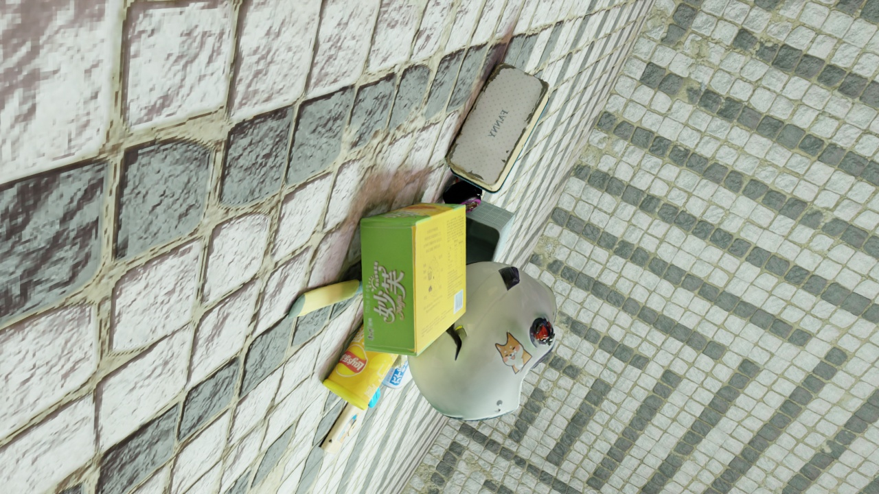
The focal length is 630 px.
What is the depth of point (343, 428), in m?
1.096
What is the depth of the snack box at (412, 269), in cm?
79.3
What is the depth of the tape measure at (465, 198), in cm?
97.0
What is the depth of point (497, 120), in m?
0.864
